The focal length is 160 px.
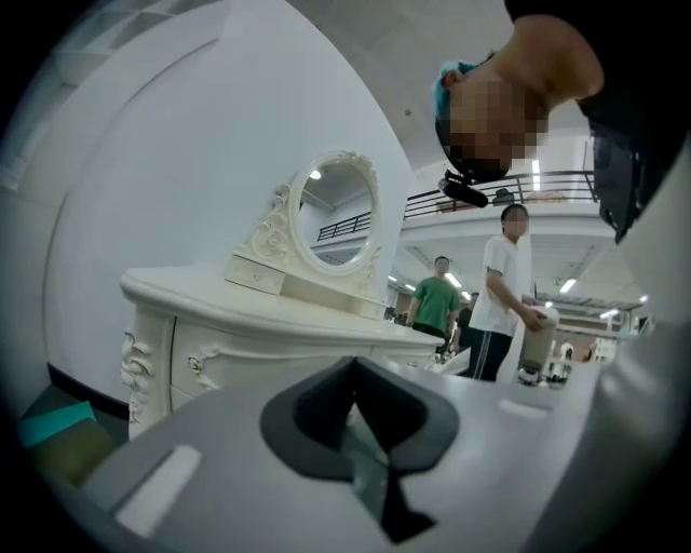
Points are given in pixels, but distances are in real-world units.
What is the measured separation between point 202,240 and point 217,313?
44.4 centimetres

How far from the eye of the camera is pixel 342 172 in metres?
0.785

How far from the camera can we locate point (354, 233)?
87.8 centimetres

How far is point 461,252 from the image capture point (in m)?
3.040

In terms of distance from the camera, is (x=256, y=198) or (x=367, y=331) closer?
(x=367, y=331)

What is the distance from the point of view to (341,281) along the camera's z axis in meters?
0.763

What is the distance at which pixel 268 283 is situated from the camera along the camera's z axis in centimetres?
46.2

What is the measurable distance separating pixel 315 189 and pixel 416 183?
14.805 ft

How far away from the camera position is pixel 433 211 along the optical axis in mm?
2980

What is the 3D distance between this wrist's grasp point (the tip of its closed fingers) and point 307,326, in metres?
0.156

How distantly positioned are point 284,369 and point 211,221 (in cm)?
52.8

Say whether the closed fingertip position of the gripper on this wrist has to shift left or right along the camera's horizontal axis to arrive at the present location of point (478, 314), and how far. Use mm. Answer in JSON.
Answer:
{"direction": "right", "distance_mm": 845}

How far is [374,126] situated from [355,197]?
586 mm

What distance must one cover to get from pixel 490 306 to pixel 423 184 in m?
4.478

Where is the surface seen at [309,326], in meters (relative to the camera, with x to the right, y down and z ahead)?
(-0.062, 0.078, 0.248)

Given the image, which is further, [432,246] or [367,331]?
[432,246]

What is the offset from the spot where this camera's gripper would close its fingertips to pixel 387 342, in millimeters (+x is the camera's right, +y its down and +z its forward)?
(93, 118, 295)

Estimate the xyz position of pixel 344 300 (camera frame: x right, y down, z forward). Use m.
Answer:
(-0.014, 0.096, 0.673)

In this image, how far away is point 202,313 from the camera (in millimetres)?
155

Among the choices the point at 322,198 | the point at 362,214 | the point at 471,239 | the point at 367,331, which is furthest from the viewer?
the point at 471,239

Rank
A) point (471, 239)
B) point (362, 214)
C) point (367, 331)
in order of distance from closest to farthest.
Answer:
1. point (367, 331)
2. point (362, 214)
3. point (471, 239)

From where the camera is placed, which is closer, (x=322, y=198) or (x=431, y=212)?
(x=322, y=198)

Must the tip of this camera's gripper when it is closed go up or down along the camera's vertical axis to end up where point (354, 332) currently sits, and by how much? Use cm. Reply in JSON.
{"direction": "down", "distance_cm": 5.9}

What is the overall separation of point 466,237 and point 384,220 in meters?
2.174

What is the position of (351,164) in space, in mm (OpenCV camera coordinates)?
(17, -604, 769)

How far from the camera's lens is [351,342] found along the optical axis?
0.330 metres

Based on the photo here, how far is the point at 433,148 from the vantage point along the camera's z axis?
2.987 meters
